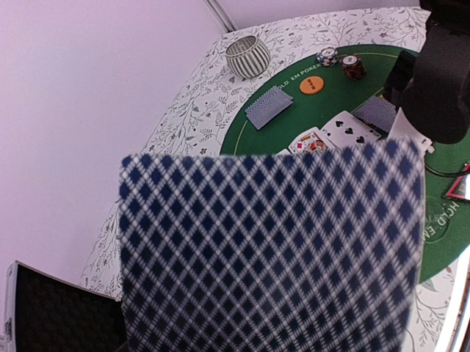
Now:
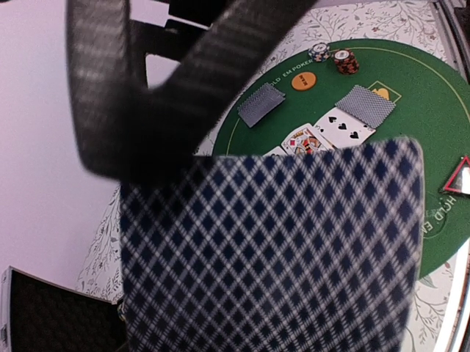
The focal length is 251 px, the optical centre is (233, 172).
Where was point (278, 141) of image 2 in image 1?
[285, 144]
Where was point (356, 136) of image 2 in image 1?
[362, 141]
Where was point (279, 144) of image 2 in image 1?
[286, 147]
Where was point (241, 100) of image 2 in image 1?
[249, 103]
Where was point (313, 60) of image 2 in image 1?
[322, 64]
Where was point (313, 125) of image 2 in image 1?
[320, 128]
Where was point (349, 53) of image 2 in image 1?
[357, 59]
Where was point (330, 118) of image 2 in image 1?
[337, 122]
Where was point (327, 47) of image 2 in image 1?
[335, 52]
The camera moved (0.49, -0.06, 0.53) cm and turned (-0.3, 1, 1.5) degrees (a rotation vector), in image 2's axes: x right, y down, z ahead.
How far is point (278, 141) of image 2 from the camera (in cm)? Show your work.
Same point in image 1: (285, 144)
Lens distortion: small
Without the rotation = (285, 144) rotated by (0.3, -1, -1.5) degrees = (280, 141)
Disparity in x = 280 − 278 = 2 px, too small to triangulate
Depth ≈ 40.6 cm
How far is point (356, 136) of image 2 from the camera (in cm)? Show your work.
Same point in image 1: (362, 141)
Lens distortion: too large to triangulate
Depth ≈ 33.1 cm
